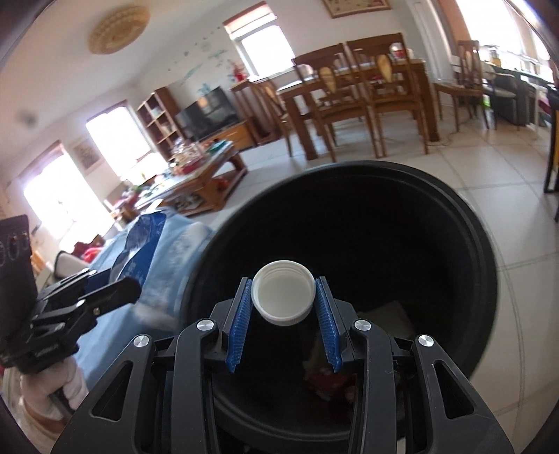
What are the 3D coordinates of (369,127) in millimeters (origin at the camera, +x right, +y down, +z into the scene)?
(744, -897, 1555)

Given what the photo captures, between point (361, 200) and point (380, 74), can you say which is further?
point (380, 74)

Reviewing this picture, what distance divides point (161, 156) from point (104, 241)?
236.9cm

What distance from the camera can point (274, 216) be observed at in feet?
0.924

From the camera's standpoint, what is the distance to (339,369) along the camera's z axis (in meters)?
0.073

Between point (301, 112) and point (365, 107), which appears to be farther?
point (301, 112)

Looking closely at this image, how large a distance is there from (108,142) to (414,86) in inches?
182.89

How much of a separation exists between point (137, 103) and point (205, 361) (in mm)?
5345

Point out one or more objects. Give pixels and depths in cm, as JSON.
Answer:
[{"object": "white cap", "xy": [283, 297], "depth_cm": 12.7}]

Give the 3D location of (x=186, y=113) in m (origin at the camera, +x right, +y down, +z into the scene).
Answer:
(-1.744, -2.234, 3.286)

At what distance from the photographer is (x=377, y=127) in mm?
1520

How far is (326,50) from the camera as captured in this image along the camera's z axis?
1.079 m

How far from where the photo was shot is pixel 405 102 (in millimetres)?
1318

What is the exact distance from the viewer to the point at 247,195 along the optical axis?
208.6 cm

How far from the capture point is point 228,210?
203.4cm

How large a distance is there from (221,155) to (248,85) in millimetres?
1483

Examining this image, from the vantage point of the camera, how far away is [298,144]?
2566 millimetres

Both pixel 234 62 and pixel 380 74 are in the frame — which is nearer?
pixel 380 74
